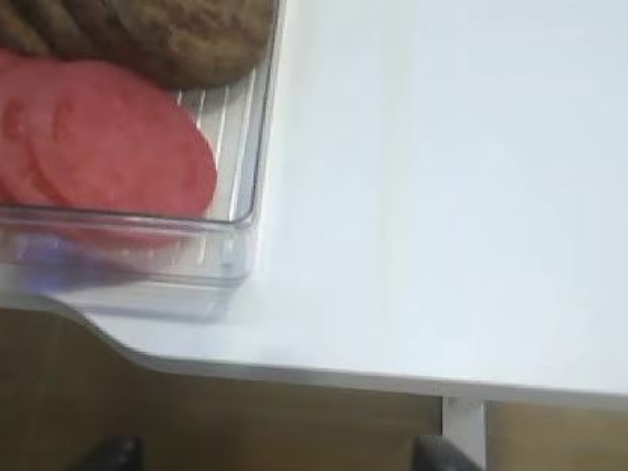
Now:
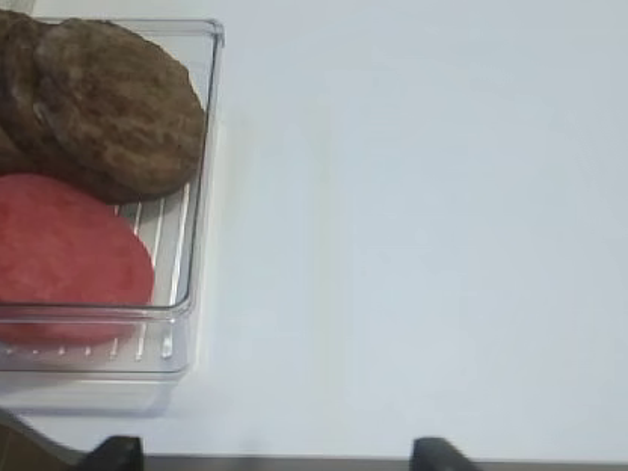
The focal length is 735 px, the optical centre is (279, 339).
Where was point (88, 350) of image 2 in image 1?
[151, 252]
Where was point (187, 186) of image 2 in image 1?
[254, 73]
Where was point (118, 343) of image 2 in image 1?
[180, 246]
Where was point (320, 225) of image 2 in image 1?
[391, 125]
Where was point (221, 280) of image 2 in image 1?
[284, 181]
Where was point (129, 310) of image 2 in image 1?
[193, 222]
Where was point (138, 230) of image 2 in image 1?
[201, 122]
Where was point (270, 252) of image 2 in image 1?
[337, 154]
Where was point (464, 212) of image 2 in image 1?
[546, 117]
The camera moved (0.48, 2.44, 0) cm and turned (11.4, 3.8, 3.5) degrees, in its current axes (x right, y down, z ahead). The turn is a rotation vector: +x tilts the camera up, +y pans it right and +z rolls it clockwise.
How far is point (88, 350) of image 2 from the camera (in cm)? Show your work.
Same point in image 1: (151, 252)
Lens distortion: small
Corrected for the turn = (151, 252) rotated by (-11.4, -3.8, -3.5) degrees = (100, 408)
Parallax in y = 408 - 350 = 58 px
Pixels from centre = 408 - 339 = 69 px
Depth = (focal length * move down - pixels from centre * move ahead) / parallax = (735 * 2.44 - 69 * 0) / 58 = (1793.4 - 0) / 58 = 1793.4 / 58 = 30.9 cm
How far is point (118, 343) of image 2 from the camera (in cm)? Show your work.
Same point in image 1: (180, 246)
Lens distortion: small
Corrected for the turn = (180, 246) rotated by (-11.4, -3.8, -3.5) degrees = (129, 400)
Parallax in y = 400 - 343 = 57 px
Pixels from centre = 400 - 339 = 61 px
Depth = (focal length * move down - pixels from centre * move ahead) / parallax = (735 * 2.44 - 61 * 0) / 57 = (1793.4 - 0) / 57 = 1793.4 / 57 = 31.5 cm
